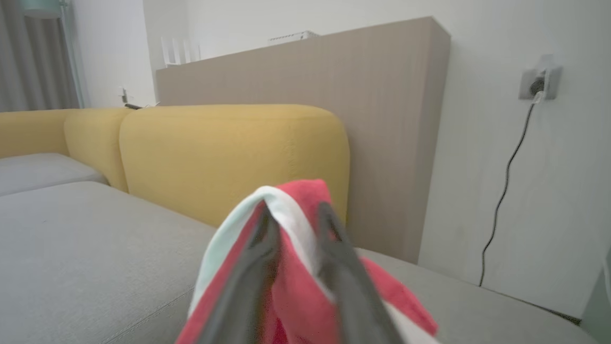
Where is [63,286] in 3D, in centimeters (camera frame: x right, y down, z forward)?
(-44.9, 21.0, 43.6)

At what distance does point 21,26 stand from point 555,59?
3.82 m

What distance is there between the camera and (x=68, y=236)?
61.0 cm

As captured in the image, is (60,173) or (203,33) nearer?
(60,173)

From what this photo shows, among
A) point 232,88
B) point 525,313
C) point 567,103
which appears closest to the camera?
point 525,313

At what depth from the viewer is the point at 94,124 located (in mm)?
1416

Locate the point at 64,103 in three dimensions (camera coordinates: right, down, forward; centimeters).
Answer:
(-251.5, -72.2, 259.4)

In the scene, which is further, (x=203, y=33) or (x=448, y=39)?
(x=203, y=33)

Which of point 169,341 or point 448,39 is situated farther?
point 448,39

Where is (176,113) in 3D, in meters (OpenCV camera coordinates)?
(-0.478, -0.216, 0.959)

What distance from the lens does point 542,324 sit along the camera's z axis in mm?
369

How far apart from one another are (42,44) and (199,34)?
209.6 cm

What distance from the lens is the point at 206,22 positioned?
1.56 meters

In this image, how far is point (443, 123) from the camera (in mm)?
910

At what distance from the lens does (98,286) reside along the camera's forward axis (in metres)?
0.45

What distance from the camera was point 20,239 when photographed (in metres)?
0.59

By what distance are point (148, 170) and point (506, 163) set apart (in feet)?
4.39

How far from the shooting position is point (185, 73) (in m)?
1.34

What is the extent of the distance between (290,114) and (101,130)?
1.27 metres

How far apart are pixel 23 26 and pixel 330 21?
3077 millimetres

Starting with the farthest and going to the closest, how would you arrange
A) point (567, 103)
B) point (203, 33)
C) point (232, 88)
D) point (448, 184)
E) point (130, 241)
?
point (203, 33) > point (232, 88) > point (448, 184) > point (567, 103) > point (130, 241)

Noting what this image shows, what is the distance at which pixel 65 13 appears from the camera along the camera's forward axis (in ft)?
7.76

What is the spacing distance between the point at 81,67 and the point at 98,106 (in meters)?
0.49
